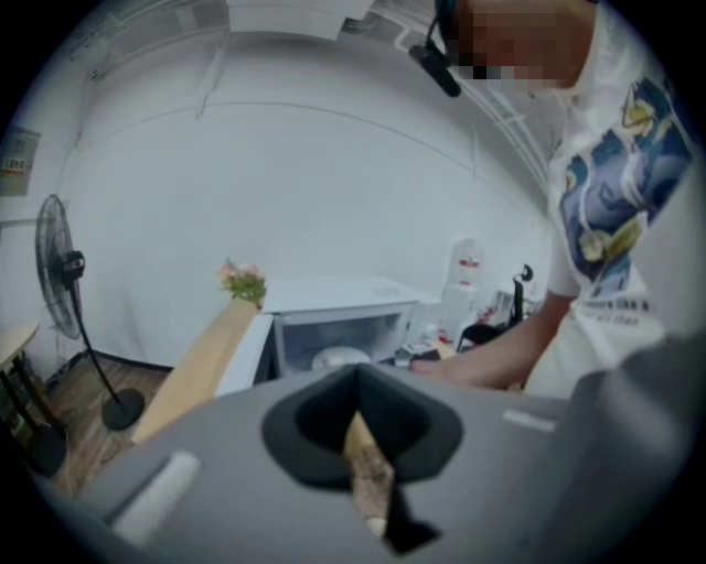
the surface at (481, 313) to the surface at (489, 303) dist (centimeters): 37.0
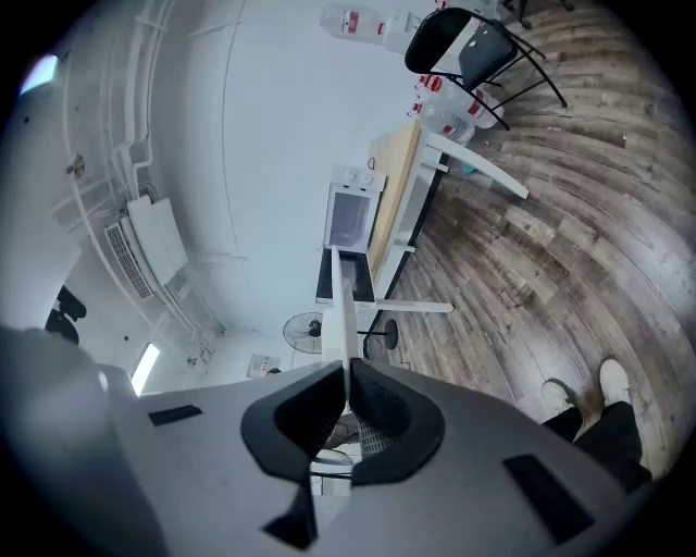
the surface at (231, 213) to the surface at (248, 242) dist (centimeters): 37.9
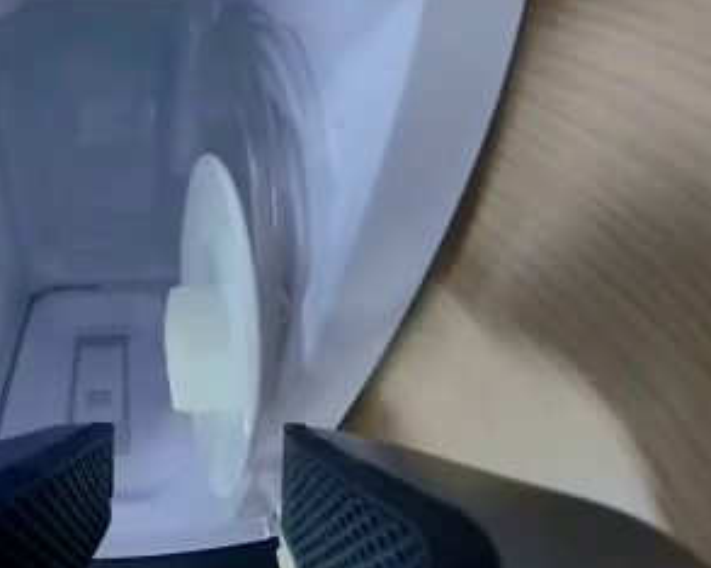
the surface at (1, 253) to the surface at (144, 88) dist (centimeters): 18.9
